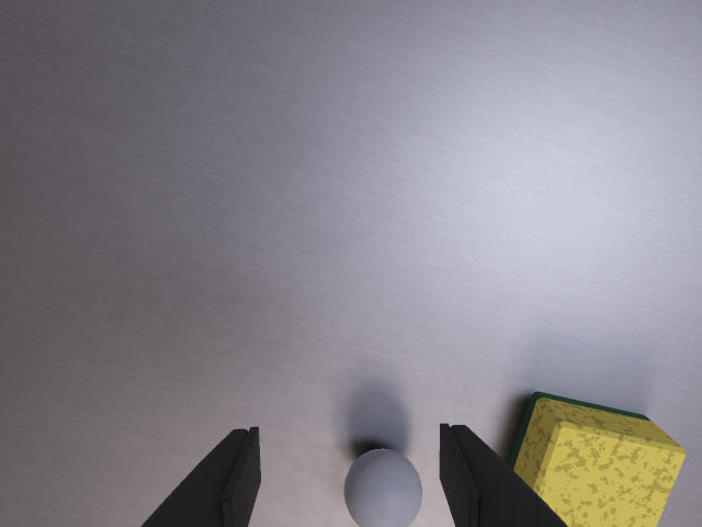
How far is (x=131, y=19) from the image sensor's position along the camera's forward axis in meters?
0.221

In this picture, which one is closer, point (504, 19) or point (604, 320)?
point (504, 19)

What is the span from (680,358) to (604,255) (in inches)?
2.80

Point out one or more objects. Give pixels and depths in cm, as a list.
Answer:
- ball (383, 490): 22.8 cm
- sponge (596, 462): 22.7 cm

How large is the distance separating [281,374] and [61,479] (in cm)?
13.8

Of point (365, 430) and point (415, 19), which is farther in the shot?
point (365, 430)

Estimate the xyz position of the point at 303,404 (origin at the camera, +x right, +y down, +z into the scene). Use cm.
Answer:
(-2.6, 7.5, 25.8)

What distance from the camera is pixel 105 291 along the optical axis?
0.246m

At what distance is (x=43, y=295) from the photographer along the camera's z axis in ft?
0.809

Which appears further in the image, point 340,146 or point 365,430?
point 365,430

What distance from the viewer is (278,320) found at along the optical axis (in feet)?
0.816

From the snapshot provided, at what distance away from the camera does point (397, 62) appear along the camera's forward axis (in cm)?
22.4

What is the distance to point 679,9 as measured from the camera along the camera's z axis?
0.719ft

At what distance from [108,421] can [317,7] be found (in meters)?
0.236

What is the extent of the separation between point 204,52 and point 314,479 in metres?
0.226

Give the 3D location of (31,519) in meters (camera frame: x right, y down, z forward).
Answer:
(-0.181, 0.145, 0.272)

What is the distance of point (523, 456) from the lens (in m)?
0.249

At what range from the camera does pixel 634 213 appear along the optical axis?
23.7 centimetres
